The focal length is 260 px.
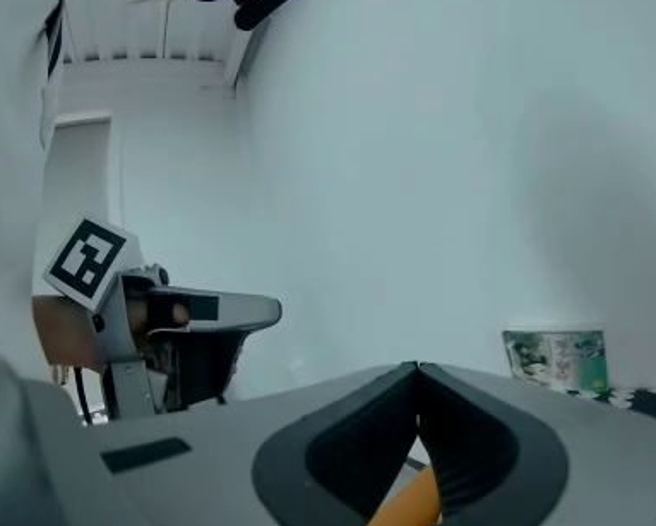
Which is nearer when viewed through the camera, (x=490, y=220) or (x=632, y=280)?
(x=632, y=280)

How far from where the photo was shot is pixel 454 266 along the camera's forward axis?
58.6cm

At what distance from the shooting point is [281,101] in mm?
1400

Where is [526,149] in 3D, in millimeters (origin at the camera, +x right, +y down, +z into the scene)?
(368, -221, 366)

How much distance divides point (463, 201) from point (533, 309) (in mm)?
293

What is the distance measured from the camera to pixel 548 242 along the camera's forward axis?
0.365 meters

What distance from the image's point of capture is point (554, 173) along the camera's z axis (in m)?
0.329

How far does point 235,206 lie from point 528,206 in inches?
81.02

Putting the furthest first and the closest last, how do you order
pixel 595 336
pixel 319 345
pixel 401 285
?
1. pixel 319 345
2. pixel 401 285
3. pixel 595 336

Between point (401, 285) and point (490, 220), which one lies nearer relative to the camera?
point (490, 220)

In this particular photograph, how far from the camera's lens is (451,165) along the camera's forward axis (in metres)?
0.537

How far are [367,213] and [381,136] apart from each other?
0.260 meters

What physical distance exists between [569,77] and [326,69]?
970mm

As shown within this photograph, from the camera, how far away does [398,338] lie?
33.28 inches

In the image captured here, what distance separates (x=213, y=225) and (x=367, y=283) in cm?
153.4

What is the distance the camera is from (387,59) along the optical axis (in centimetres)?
65.1

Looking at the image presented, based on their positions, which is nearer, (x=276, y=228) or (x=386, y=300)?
(x=386, y=300)

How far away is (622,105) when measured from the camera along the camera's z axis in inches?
7.36

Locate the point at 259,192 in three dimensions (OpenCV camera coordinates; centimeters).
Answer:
(-50.9, -49.6, 190.4)

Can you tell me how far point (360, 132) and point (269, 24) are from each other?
1.578 meters

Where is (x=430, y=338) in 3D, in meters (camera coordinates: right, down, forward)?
(0.292, 0.231, 0.713)

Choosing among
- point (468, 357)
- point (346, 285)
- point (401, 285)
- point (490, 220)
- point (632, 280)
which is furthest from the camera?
point (346, 285)

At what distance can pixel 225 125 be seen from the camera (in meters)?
2.098
